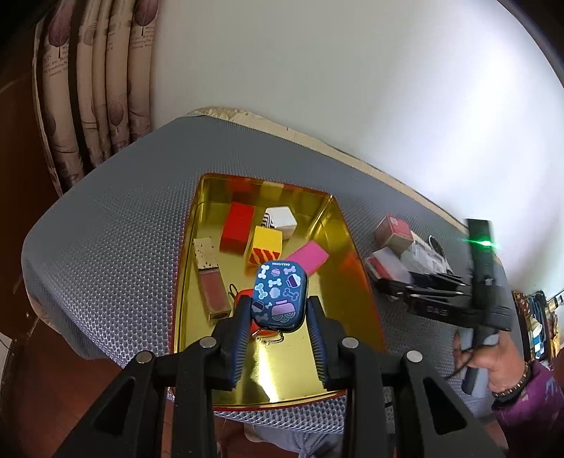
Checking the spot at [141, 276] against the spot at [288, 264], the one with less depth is the spot at [288, 264].
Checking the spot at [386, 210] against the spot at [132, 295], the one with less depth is the spot at [132, 295].
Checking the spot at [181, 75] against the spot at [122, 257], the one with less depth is the spot at [122, 257].
